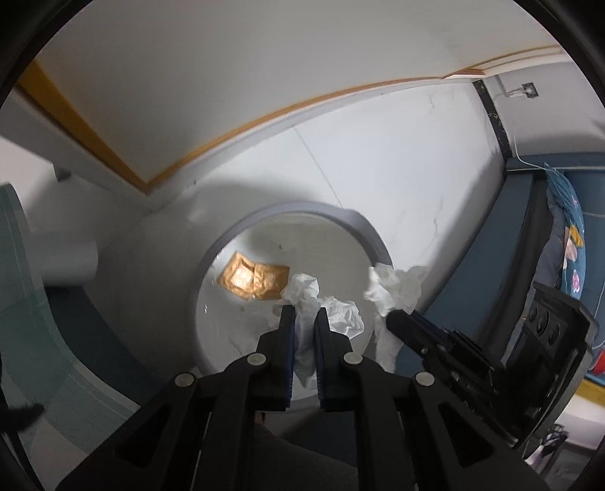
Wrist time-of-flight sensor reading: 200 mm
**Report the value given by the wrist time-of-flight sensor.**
200 mm

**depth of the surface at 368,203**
373 mm

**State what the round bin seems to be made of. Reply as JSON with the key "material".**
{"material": "plastic"}

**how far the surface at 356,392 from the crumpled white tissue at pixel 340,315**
62 mm

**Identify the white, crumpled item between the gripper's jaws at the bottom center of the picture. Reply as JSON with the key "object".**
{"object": "crumpled tissue"}

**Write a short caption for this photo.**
Robot gripper handling tissues over a bin

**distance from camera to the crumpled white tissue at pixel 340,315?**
126 mm

